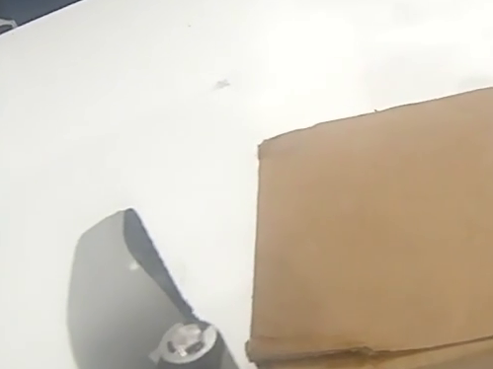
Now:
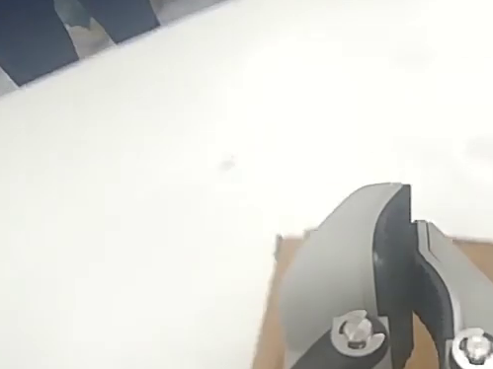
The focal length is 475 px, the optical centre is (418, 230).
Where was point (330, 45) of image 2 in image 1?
out of view
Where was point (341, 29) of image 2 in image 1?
out of view
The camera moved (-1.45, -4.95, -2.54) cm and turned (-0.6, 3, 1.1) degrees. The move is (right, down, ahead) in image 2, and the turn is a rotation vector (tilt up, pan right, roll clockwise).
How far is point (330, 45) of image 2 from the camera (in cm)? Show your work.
Same point in image 1: out of view, so can't triangulate
Estimated depth ≈ 37.5 cm
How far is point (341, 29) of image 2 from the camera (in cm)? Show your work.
Same point in image 1: out of view, so can't triangulate
Estimated depth ≈ 38.5 cm
